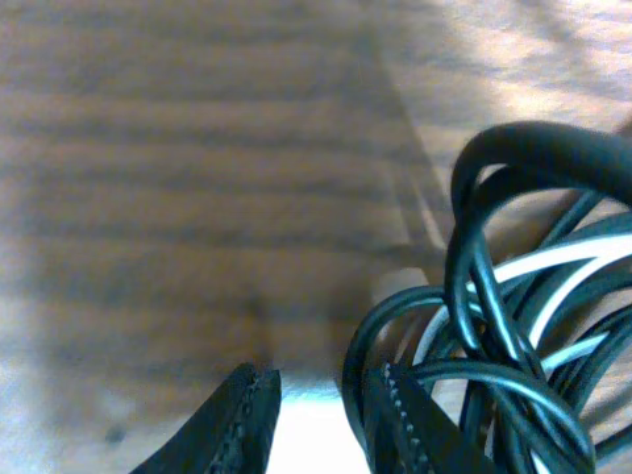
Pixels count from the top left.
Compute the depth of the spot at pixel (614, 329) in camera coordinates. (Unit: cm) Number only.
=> 10.3
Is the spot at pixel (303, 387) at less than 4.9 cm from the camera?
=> No.
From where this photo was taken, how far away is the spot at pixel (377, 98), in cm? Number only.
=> 9.6
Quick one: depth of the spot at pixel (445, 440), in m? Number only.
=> 0.063
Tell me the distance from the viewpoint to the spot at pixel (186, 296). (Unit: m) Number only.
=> 0.093
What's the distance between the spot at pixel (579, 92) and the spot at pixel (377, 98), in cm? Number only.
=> 5.3
